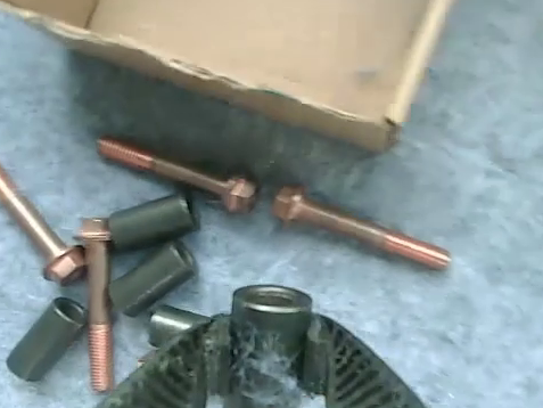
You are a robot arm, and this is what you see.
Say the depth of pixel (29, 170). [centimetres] Roughly 23.9 cm.
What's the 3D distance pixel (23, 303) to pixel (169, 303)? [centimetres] Roughly 6.8 cm.
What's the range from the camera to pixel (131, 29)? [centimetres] Roughly 23.1 cm.
